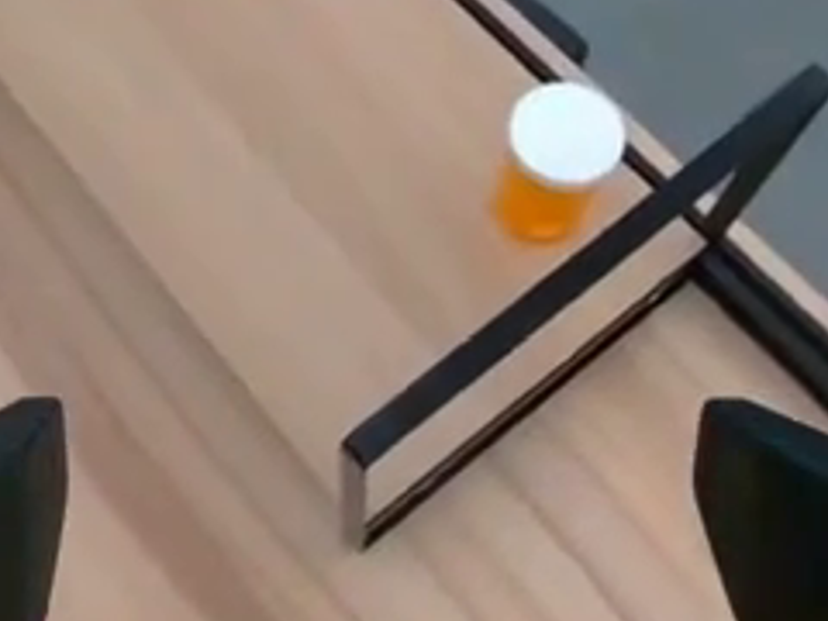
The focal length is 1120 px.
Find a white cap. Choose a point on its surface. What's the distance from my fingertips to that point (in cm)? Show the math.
Where the fingertips would meet: pixel (393, 440), depth ≈ 10.9 cm
White cap: pixel (567, 125), depth ≈ 43.8 cm
Forward = object depth - fingertip depth = 43.8 - 10.9 = 32.9 cm
Right of the fingertips ≈ 10.0 cm
Down from the fingertips ≈ -6.7 cm
Distance = sqrt(forward^2 + right^2 + down^2) = sqrt(32.9^2 + 10.0^2 + (-6.7)^2) = 35.0 cm
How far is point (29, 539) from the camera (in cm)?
9.5
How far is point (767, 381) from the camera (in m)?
0.505
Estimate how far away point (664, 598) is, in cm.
47.1
